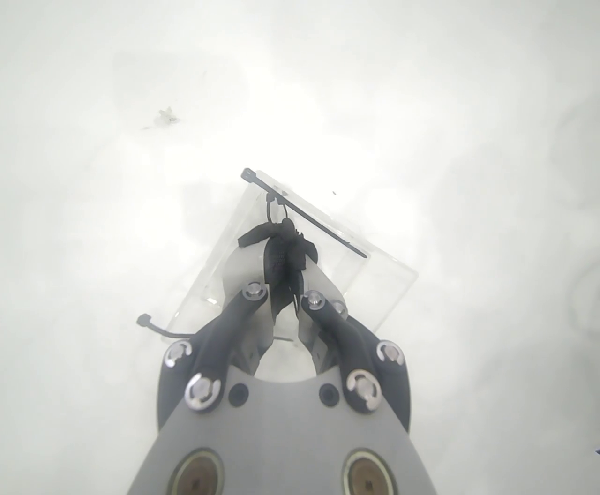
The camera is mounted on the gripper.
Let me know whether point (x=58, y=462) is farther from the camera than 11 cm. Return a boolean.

True

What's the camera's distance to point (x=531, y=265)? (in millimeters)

156 mm.

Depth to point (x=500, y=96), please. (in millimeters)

133 mm.

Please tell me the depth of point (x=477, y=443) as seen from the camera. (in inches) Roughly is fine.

7 in.

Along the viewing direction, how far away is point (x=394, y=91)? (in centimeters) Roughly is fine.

13 cm.

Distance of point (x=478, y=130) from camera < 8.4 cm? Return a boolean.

False

